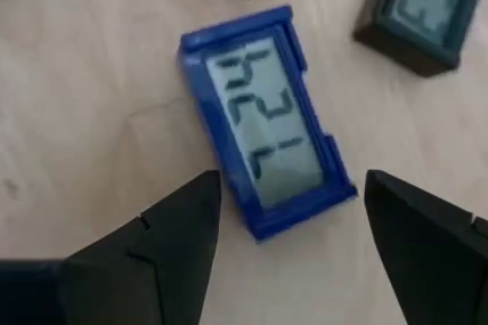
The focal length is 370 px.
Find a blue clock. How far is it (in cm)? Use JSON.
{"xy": [241, 56], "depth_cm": 11.1}
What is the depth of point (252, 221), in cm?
10.5
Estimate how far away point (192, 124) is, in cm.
11.8
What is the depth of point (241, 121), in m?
0.11
